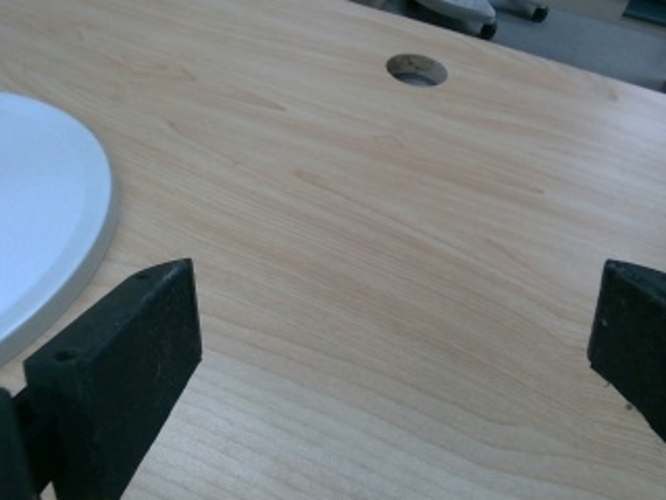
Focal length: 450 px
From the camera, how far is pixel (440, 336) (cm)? 20.5
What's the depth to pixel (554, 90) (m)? 0.353
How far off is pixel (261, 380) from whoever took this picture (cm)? 18.7
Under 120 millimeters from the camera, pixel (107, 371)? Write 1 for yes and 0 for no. 1
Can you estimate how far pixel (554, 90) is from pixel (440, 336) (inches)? 10.1
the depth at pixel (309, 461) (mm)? 169
